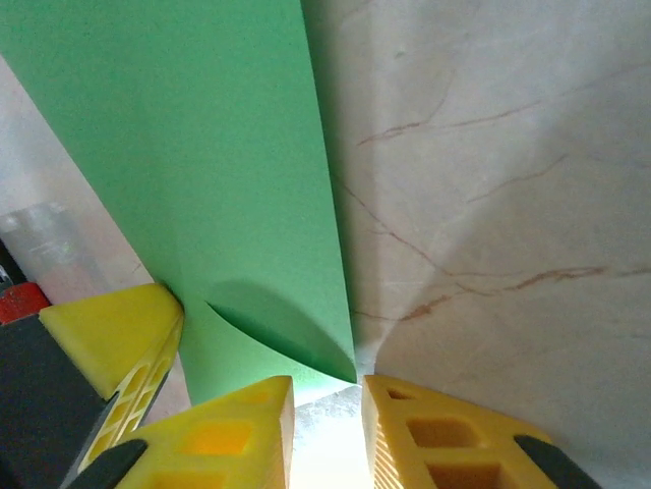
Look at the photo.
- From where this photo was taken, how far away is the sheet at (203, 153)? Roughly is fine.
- Roughly 9 cm from the viewpoint.
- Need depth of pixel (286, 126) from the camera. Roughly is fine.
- It's 7 cm away.
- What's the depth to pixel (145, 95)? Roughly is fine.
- Estimated at 9 cm.
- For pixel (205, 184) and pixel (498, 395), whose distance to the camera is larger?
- Pixel (205, 184) is farther.
